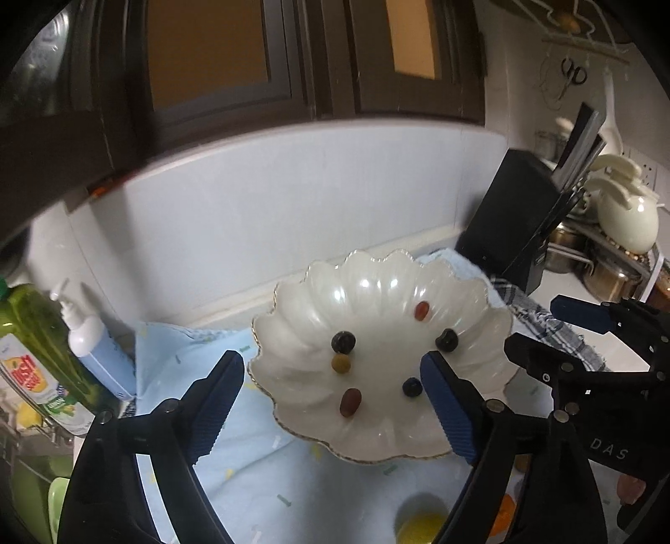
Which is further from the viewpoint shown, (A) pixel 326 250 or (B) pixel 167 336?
(A) pixel 326 250

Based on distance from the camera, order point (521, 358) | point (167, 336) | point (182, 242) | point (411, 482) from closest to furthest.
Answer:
point (521, 358)
point (411, 482)
point (182, 242)
point (167, 336)

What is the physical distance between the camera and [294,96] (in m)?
0.340

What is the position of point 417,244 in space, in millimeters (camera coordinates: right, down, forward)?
(146, -69, 420)

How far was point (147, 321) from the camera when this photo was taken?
0.923ft

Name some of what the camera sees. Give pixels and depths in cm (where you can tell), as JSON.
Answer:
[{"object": "yellowish grape", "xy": [340, 363], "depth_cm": 26.8}, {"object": "white pump bottle", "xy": [92, 339]}, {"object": "green dish-soap bottle", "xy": [42, 355]}, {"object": "black knife block", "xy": [511, 217], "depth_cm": 31.1}, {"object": "white scalloped bowl", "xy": [461, 301], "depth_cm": 29.9}]

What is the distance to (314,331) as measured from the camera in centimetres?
31.8

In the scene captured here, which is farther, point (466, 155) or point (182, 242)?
point (466, 155)

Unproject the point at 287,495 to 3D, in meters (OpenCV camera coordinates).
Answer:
(-0.040, 0.189, 0.171)

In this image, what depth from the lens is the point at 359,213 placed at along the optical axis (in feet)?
1.147

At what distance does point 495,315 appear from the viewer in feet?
0.826

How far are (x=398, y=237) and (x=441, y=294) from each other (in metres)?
0.130

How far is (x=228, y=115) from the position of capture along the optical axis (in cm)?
31.2

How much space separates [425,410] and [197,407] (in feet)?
0.730

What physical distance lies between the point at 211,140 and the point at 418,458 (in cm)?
40.1

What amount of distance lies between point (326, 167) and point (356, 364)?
23.6 centimetres

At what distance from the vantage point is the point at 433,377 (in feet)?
0.313

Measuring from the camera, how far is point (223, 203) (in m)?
0.259
